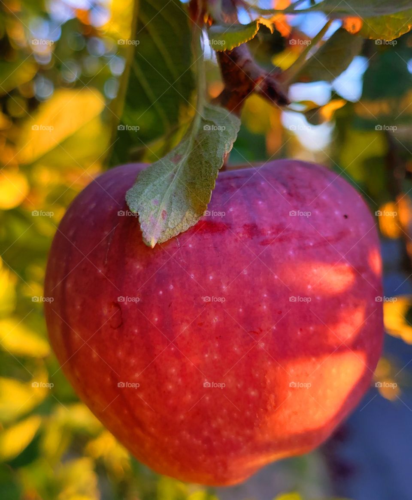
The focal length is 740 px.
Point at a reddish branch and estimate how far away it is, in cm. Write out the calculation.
Location: (246, 80)
Edge pixels: (217, 59), (284, 105)
Size in pixels = √((284 - 217)² + (105 - 59)²) = 81 px
True size ≈ 2.0 cm
Depth = focal length · true size / size in pixels = 740 · 2.0 / 81 = 18.3 cm
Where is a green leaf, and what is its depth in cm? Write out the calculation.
Location: (183, 178)
Edge pixels: (143, 240), (228, 112)
Size in pixels = √((228 - 143)² + (240 - 112)²) = 154 px
True size ≈ 3.5 cm
Depth = focal length · true size / size in pixels = 740 · 3.5 / 154 = 16.8 cm
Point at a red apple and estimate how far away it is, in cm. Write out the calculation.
Location: (220, 317)
Edge pixels: (57, 352), (380, 285)
Size in pixels = √((380 - 57)² + (352 - 285)²) = 330 px
True size ≈ 7.8 cm
Depth = focal length · true size / size in pixels = 740 · 7.8 / 330 = 17.5 cm
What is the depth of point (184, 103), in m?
0.23
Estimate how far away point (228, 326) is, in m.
0.17
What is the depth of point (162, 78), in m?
0.23
